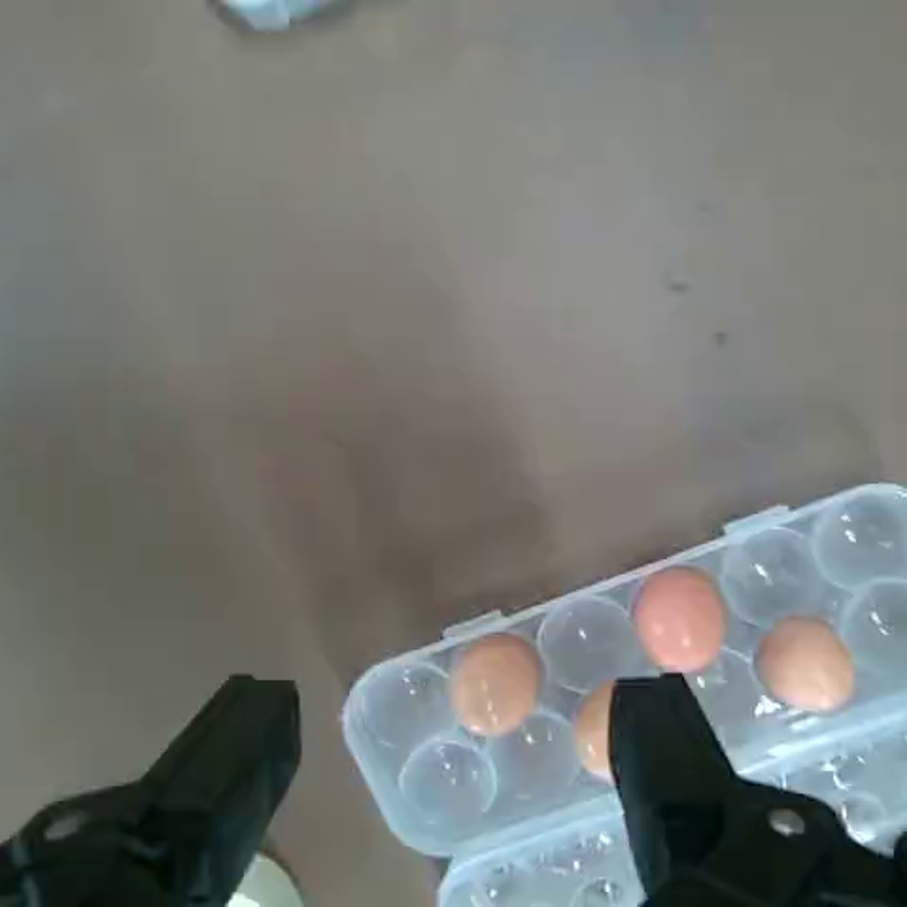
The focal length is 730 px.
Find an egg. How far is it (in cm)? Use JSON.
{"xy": [679, 605], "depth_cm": 33.9}
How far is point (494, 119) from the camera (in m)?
0.340
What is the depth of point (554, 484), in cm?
37.4
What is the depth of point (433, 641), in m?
0.391
